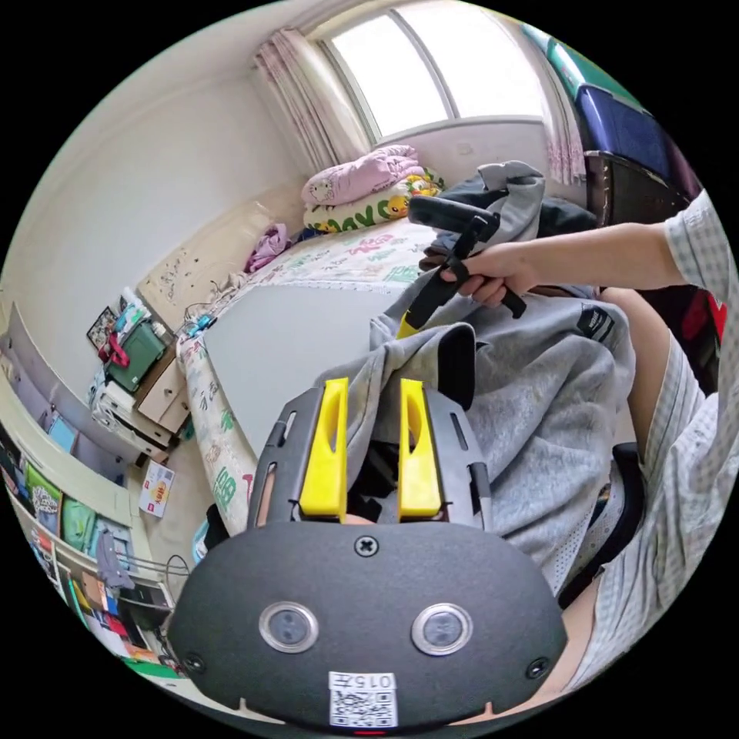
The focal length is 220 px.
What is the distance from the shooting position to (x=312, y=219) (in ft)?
4.512

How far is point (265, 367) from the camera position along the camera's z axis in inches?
19.44

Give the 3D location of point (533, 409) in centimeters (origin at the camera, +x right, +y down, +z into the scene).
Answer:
(18.5, 3.8, 20.7)

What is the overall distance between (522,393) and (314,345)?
1.331ft

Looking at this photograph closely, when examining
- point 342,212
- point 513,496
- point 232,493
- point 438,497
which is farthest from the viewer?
point 342,212

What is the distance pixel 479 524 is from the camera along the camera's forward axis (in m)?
0.054

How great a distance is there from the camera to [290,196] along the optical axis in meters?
1.576

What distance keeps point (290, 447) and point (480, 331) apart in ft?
1.054

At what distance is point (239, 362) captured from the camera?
0.578m

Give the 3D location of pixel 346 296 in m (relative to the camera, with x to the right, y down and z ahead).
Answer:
(-0.071, -0.218, 0.568)

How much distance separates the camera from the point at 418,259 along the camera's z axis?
588 mm

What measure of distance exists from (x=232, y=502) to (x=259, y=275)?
1462mm

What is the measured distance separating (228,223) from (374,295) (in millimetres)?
1906

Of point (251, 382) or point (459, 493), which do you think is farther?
point (251, 382)

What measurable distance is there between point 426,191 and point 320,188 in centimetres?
70.9

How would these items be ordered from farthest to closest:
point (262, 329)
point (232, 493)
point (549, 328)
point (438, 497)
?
1. point (262, 329)
2. point (232, 493)
3. point (549, 328)
4. point (438, 497)

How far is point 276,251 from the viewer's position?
1479mm

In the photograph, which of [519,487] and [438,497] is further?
[519,487]

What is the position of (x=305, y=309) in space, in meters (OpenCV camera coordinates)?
(-0.203, -0.199, 0.614)

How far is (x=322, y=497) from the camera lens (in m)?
0.063

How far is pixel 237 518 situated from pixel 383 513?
0.277 metres

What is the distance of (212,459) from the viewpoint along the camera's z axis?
1.331 ft

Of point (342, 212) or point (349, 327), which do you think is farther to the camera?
point (342, 212)
